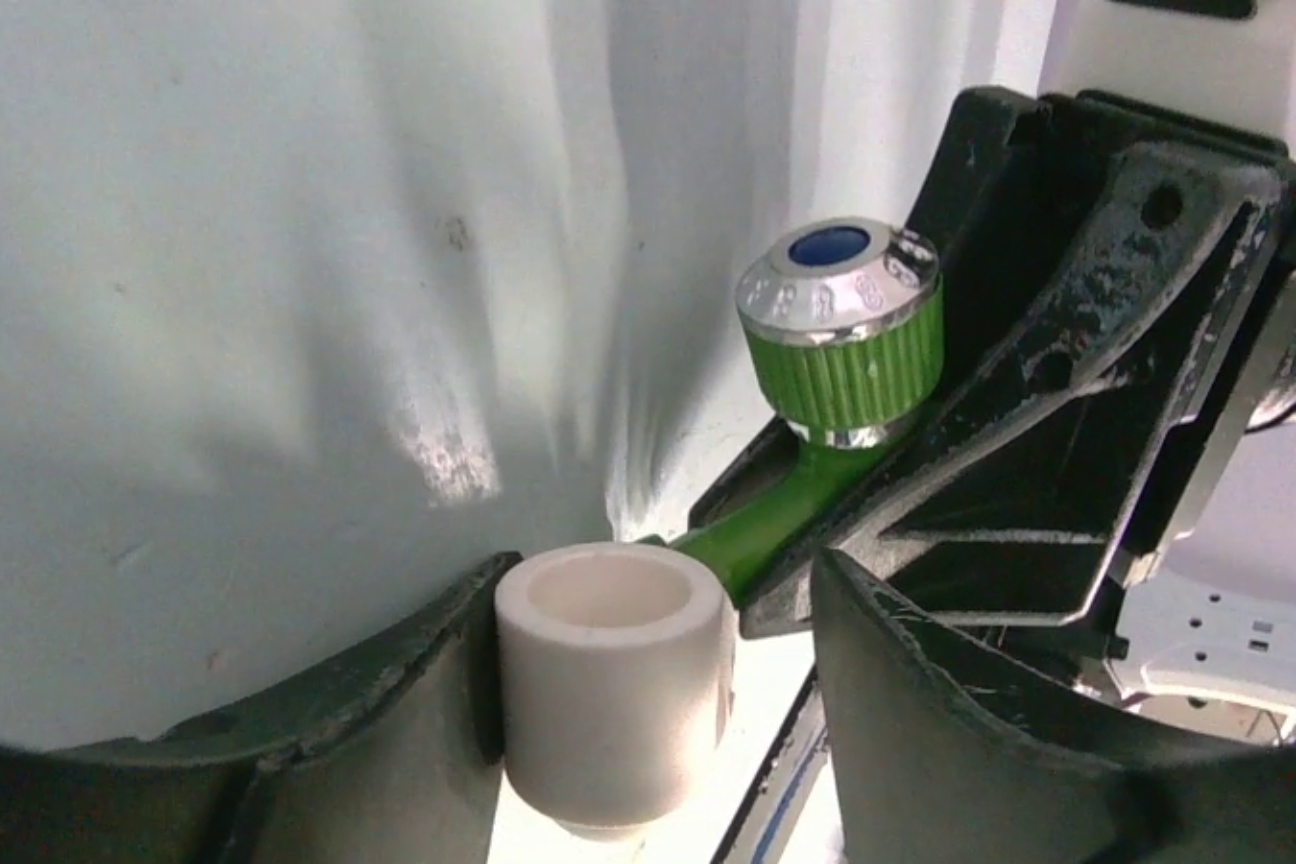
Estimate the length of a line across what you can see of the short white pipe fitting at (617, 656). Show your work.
Physical size ≈ 4.6 cm
Opposite edges: (610, 544), (628, 832)
Size in the image = √((628 - 610)² + (832 - 544)²) = 289 px
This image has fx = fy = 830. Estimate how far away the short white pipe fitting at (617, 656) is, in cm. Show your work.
Distance from the camera = focal length · physical size / size in the image = 830 · 4.6 / 289 = 13.2 cm
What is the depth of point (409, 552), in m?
0.126
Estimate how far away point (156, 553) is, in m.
0.089
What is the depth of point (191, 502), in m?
0.091
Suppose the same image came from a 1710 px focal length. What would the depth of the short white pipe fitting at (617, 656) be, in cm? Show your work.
Distance from the camera = focal length · physical size / size in the image = 1710 · 4.6 / 289 = 27.2 cm
